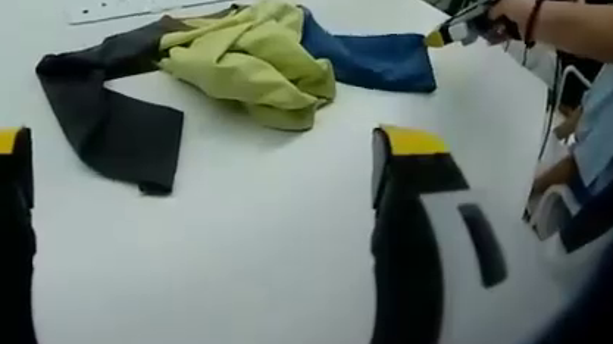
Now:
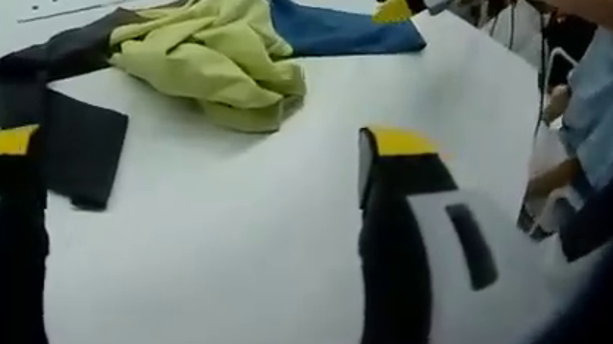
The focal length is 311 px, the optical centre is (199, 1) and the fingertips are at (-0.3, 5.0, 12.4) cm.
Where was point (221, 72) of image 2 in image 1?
[266, 79]
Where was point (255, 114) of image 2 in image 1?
[293, 114]
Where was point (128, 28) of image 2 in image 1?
[176, 35]
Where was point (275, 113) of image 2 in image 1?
[310, 114]
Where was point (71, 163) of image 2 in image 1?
[134, 154]
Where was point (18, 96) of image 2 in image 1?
[76, 93]
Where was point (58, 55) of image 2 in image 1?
[111, 57]
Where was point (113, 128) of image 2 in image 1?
[171, 123]
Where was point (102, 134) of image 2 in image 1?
[161, 128]
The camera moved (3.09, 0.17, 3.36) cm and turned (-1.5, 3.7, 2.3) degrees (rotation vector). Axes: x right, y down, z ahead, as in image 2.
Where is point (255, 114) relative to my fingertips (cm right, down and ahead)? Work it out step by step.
Same point in image 1: (293, 114)
Lens distortion: too large to triangulate
Estimated depth ≈ 25.5 cm
Right of the camera ≈ 4.9 cm
Down from the camera ≈ 9.9 cm
Offset = (right, down, depth) − fingertips = (4.9, 9.9, 25.5) − (-0.3, 5.0, 12.4) = (5.2, 4.9, 13.1) cm
Would the fingertips close on that exact spot? no
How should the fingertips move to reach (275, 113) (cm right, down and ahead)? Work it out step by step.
Same point in image 1: (310, 114)
Lens distortion: too large to triangulate
Estimated depth ≈ 25.7 cm
Right of the camera ≈ 6.8 cm
Down from the camera ≈ 10.0 cm
Offset = (right, down, depth) − fingertips = (6.8, 10.0, 25.7) − (-0.3, 5.0, 12.4) = (7.1, 5.0, 13.3) cm
Would the fingertips close on that exact spot? no
